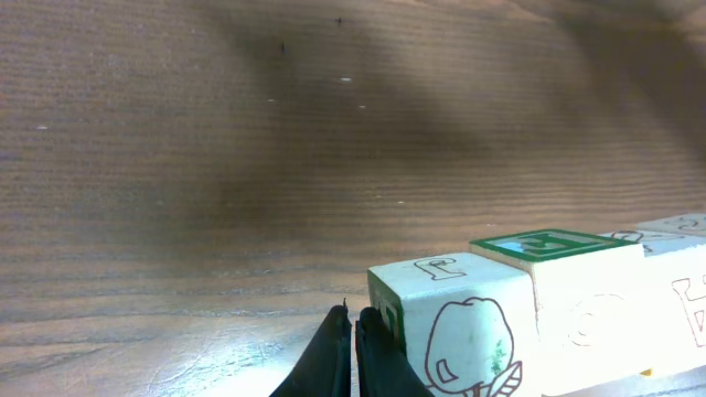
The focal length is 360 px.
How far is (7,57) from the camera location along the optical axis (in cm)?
15.4

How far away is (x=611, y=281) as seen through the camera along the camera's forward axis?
0.273 ft

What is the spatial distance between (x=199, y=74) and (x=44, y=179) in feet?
0.267

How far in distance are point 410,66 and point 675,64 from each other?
0.770 feet

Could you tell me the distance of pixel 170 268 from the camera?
0.163 m

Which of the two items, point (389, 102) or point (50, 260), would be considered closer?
point (50, 260)

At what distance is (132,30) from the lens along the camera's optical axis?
0.558 ft

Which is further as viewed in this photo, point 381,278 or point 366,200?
point 366,200

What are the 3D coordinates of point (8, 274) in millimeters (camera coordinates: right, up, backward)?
(-143, -31, -146)

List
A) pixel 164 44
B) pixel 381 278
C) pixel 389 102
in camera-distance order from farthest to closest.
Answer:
pixel 389 102
pixel 164 44
pixel 381 278

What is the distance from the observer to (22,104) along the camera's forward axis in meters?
0.154

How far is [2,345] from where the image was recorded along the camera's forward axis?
0.143 m

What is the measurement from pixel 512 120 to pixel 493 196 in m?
0.053

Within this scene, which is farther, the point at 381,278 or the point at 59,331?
the point at 59,331

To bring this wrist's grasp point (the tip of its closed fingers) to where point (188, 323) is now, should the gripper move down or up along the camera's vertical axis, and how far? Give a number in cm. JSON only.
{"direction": "down", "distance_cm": 2.3}

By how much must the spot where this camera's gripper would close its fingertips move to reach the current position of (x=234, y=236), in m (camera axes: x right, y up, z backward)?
(-0.058, 0.016, -0.078)

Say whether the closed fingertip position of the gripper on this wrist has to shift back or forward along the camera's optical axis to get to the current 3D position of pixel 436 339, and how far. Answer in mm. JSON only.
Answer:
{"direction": "back", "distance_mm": 21}

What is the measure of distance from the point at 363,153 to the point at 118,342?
14.5 centimetres

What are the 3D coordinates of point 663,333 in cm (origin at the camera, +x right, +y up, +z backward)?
(7.7, -3.3, -8.8)

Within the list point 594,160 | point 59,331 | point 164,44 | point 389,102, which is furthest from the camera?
point 594,160

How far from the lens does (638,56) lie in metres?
0.271

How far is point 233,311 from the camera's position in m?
0.169

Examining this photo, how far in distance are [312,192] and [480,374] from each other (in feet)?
0.417

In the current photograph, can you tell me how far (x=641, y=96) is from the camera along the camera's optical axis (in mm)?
267

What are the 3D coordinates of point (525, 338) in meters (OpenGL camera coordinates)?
(0.038, -0.031, -0.079)

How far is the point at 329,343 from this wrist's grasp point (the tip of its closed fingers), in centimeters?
2.5

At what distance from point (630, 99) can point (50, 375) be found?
38.0 cm
